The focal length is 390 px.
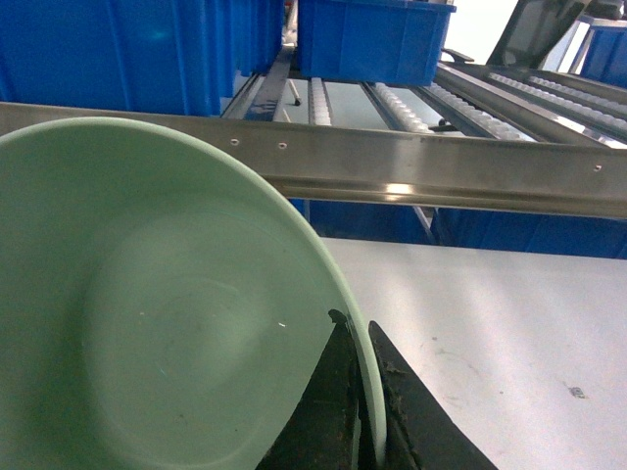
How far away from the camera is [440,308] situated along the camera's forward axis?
1.736ft

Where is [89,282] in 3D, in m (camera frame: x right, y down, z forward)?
(-0.070, 0.012, 0.118)

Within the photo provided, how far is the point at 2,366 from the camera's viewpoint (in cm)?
10.9

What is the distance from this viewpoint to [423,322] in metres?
0.512

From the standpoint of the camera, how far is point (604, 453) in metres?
0.381

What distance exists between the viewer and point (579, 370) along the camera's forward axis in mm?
460

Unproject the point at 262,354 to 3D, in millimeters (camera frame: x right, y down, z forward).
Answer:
(-17, 33, 114)

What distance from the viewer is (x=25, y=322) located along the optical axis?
0.368ft

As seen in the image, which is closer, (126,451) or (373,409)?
(373,409)

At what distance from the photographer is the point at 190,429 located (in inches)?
4.58

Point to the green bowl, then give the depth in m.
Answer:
(168, 313), 0.118 m

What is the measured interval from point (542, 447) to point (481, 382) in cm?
8.1

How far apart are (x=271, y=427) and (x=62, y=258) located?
0.253 feet

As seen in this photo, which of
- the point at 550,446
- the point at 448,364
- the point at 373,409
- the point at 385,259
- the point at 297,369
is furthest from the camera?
the point at 385,259

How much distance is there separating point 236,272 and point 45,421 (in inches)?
2.82

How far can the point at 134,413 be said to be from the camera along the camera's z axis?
0.119 metres

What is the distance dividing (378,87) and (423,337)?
2.180 ft

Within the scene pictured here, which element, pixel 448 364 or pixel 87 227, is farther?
pixel 448 364
